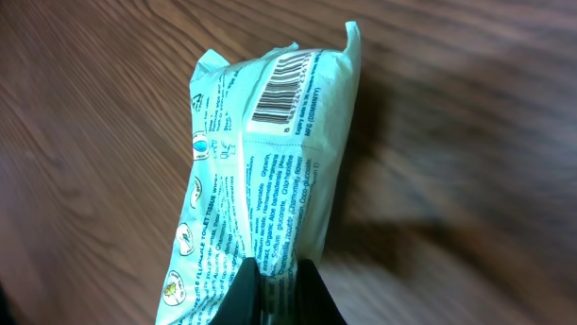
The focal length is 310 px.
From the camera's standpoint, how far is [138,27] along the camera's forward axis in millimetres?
194

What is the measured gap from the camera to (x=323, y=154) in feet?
0.290

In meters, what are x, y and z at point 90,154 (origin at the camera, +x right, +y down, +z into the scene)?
(-0.150, -0.006, 0.229)

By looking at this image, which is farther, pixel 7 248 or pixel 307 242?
pixel 7 248

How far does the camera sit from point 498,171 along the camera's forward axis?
0.328ft

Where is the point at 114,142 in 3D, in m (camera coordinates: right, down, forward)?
(-0.121, -0.014, 0.212)

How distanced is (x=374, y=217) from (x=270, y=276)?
0.058 meters

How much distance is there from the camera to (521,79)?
0.096m

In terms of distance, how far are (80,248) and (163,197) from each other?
11.5cm

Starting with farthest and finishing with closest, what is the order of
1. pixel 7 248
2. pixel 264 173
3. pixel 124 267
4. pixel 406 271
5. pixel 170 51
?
pixel 7 248
pixel 124 267
pixel 170 51
pixel 406 271
pixel 264 173

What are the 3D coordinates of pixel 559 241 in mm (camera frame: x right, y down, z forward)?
(83, 24, 92)

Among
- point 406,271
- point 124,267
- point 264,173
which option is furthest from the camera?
point 124,267

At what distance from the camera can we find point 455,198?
10.6cm

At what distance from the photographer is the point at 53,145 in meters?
0.260

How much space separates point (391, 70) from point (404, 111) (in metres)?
0.017

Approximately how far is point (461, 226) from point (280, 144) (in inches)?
2.78

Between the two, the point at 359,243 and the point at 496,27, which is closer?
the point at 496,27

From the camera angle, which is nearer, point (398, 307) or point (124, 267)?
point (398, 307)

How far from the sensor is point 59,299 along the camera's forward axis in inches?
10.41

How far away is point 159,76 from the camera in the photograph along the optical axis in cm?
18.5

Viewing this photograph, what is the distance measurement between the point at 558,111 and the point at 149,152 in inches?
7.74

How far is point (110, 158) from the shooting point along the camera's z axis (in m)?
0.215

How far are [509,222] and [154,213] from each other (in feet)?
0.598
